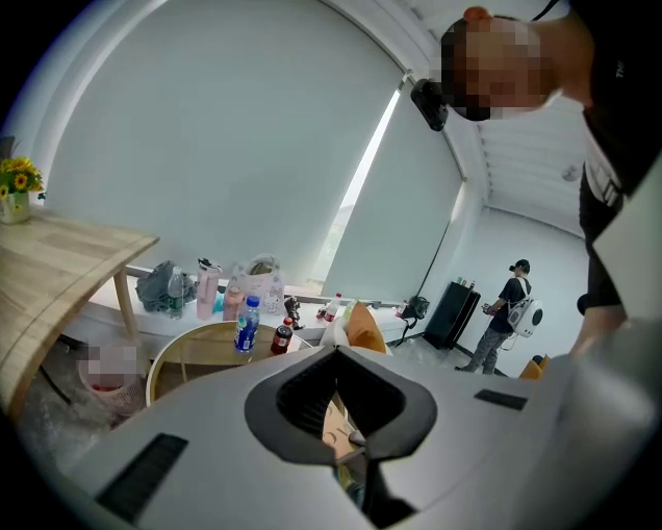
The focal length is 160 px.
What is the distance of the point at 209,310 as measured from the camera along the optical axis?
0.574m

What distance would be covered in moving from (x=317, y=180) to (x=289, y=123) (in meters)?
0.352

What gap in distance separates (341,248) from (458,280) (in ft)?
7.380

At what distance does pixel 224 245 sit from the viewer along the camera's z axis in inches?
28.40

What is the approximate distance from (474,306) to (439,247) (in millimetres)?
1177

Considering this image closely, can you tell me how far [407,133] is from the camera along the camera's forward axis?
3.312ft

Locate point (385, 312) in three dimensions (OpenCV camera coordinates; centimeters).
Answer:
(59.5, 52.4, 162.0)

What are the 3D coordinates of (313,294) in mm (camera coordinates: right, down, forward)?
(-128, 217, 1152)

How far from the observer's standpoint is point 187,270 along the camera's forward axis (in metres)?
0.650

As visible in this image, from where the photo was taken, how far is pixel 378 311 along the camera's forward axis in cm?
157.5

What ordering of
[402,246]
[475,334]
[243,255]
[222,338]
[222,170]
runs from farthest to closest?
[475,334]
[402,246]
[243,255]
[222,170]
[222,338]

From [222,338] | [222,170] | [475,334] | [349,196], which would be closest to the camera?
[222,338]

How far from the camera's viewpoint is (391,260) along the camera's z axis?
144.6cm

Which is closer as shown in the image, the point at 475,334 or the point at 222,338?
the point at 222,338

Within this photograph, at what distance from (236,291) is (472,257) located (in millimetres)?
3508

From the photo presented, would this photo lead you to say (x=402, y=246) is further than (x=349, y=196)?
Yes

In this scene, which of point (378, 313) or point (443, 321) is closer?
point (378, 313)

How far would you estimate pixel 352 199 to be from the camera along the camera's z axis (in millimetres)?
1028

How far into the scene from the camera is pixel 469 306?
1967 millimetres

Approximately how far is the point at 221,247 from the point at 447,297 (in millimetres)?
2858

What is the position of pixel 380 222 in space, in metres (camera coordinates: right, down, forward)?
(0.390, -0.339, 1.189)

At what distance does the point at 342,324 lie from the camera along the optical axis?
0.804 metres

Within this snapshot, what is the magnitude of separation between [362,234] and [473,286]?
2.271m
